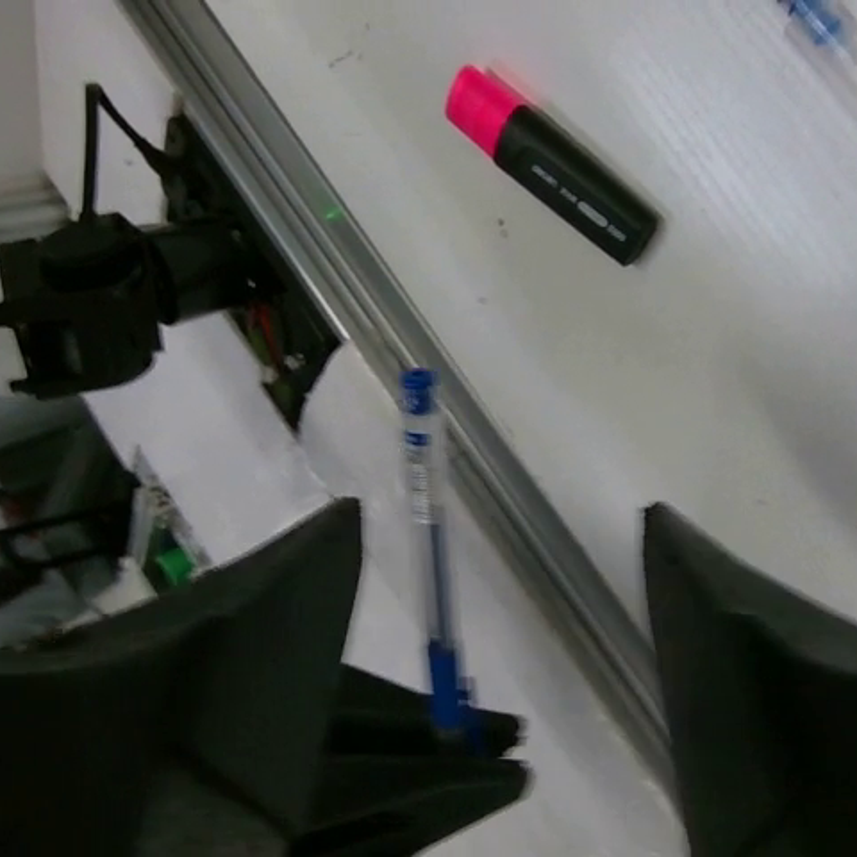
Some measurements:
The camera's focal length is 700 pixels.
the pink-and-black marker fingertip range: 18.0 centimetres.
